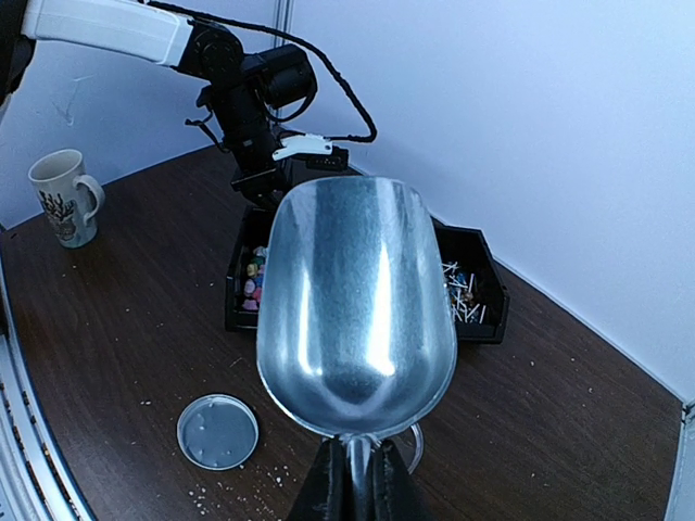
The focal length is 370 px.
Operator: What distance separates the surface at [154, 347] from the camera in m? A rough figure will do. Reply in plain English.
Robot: Depth: 0.40 meters.
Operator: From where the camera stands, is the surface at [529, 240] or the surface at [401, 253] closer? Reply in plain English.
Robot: The nearer one is the surface at [401, 253].
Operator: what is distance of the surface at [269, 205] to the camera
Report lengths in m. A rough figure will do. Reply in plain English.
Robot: Roughly 0.48 meters.
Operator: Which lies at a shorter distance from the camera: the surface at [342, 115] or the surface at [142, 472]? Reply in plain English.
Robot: Closer: the surface at [142, 472]
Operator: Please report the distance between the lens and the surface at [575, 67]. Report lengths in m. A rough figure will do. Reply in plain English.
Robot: Depth: 0.43 meters.
